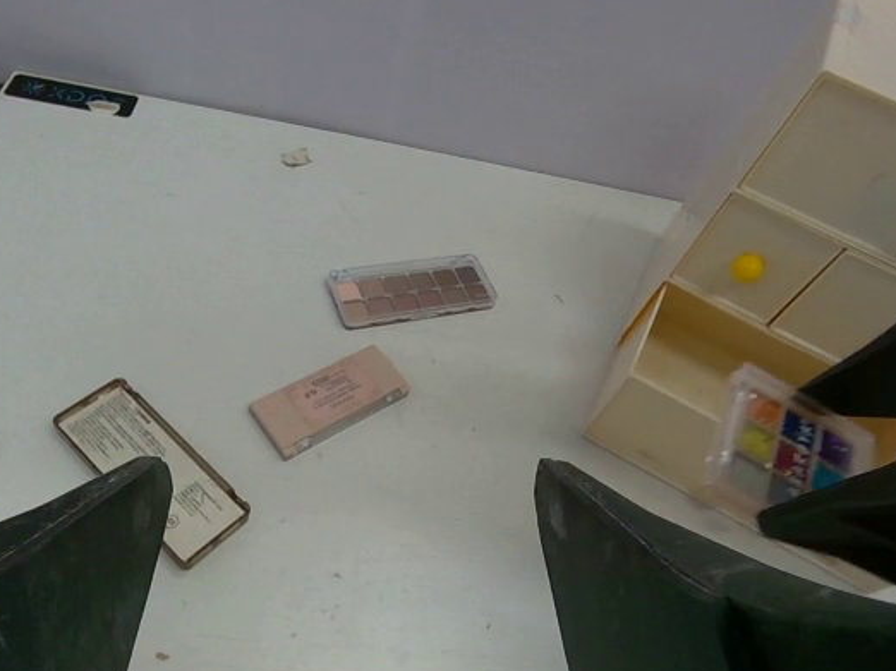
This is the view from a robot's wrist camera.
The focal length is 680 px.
**Project the fingertip-to-long eyeshadow palette at x=412, y=292 vector onto the approach axis: how long is it? [mm]**
324

**Am I, at my fingertips, closer than 500 mm to the brown-rimmed palette at x=201, y=510? Answer yes or no.**
yes

**how far do the fingers have to go forward to get to the pink compact
[mm]**
209

**Is the yellow knob on the left or right of the gripper as seen in the photo?**
right

**How far does the chest sit to either side of the jaws? [mm] Use signs: + is right.**
+265

**Compute the distance along the gripper's forward axis from the finger tips to the square glitter palette at x=787, y=445. [mm]**
98

**What advance is still needed to bring the fingertips level with the chest? [mm]**
264

**Is the gripper currently to the right of the long eyeshadow palette at x=412, y=292, so that it must move left? Answer yes or no.**
no

